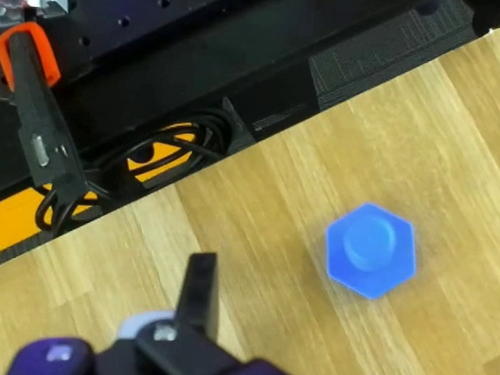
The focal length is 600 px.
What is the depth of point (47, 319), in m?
0.346
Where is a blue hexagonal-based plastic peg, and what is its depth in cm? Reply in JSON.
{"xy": [371, 251], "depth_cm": 27.3}
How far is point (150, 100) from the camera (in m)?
0.345
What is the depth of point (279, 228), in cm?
33.0
